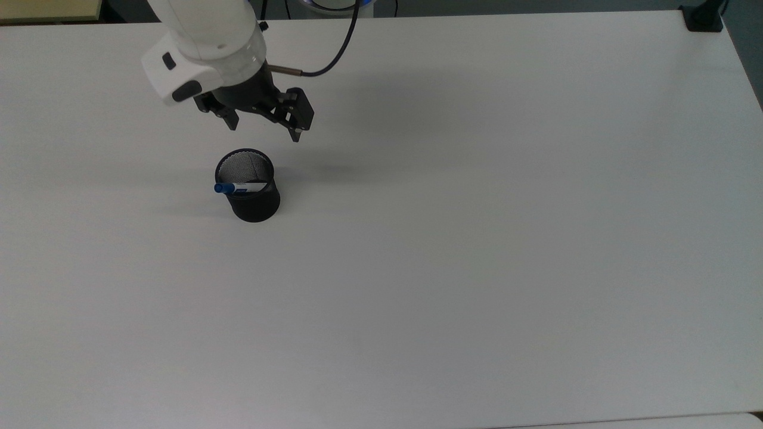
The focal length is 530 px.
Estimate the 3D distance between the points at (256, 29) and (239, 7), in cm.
4.2
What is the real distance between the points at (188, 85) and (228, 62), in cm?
5.0
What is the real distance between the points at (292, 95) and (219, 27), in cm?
15.8
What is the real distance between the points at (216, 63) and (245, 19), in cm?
5.3
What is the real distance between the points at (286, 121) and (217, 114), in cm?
9.9
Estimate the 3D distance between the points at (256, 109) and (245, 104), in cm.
3.6
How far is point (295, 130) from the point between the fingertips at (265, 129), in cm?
5.8
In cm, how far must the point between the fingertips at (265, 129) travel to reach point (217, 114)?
6.9
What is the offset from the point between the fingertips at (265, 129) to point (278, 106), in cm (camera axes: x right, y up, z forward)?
3.0, 2.0, -6.0
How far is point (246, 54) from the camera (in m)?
0.549
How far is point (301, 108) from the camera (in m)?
0.667
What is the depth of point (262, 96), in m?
0.630
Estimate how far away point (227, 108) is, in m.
0.679
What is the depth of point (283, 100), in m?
0.655
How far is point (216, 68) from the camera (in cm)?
54.7
